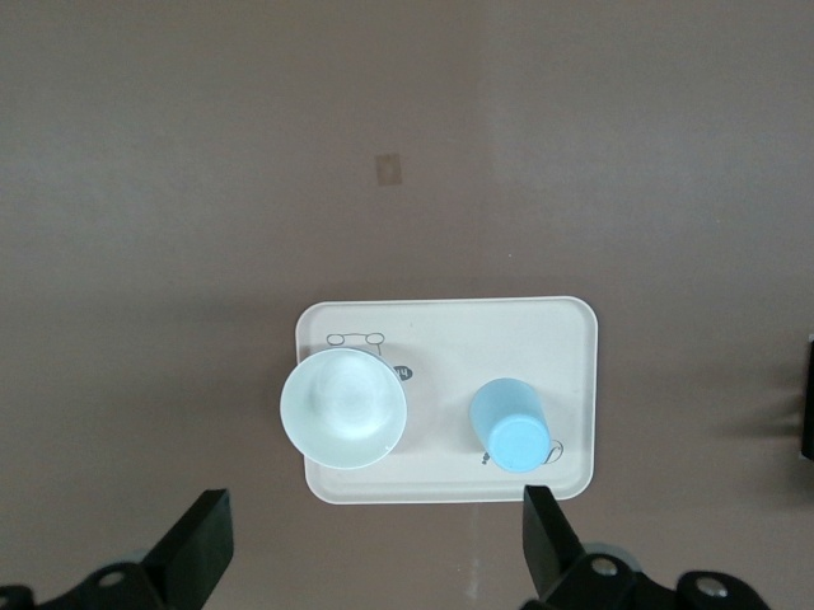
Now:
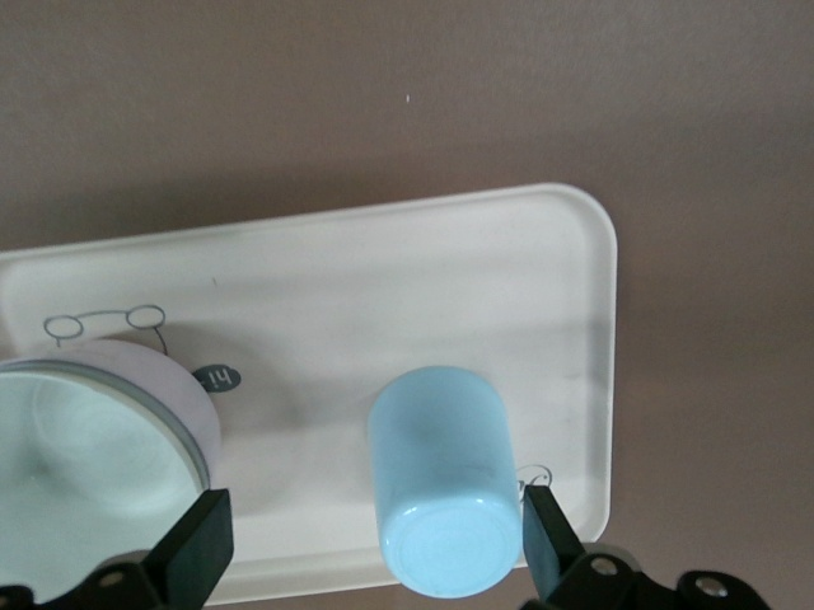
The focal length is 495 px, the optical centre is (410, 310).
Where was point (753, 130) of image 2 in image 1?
[660, 282]
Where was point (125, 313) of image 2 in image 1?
[365, 335]
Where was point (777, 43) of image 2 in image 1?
[667, 248]
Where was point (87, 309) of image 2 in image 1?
[348, 332]
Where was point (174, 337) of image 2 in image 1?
[386, 350]
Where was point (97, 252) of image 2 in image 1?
[361, 306]
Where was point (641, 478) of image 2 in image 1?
[611, 456]
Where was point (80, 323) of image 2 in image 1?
[343, 338]
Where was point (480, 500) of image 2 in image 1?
[533, 421]
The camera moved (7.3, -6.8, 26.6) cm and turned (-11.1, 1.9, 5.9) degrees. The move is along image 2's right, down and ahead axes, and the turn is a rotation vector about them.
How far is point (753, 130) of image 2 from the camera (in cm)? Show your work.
In image 1: (660, 282)
Lens distortion: small
With the camera's turn undone = (660, 282) rotated by (11.1, -1.9, -5.9) degrees = (639, 159)
Parallax in x = 639 - 753 = -114 px
Pixels from centre = 639 - 410 = 229 px
Depth = (focal length * move right - pixels from centre * move ahead) / parallax = (495 * 7.3 - 229 * 26.6) / (-114) = (3613.5 - 6091.4) / (-114) = -2477.9 / (-114) = 21.7 cm
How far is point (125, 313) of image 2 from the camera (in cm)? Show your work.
In image 1: (365, 335)
Lens distortion: small
With the camera's turn undone = (365, 335) rotated by (11.1, -1.9, -5.9) degrees = (346, 244)
Parallax in x = 346 - 125 = 221 px
Pixels from centre = 346 - 410 = -64 px
Depth = (focal length * move right - pixels from centre * move ahead) / parallax = (495 * 7.3 - (-64) * 26.6) / 221 = (3613.5 - (-1702.4)) / 221 = 5315.9 / 221 = 24.1 cm
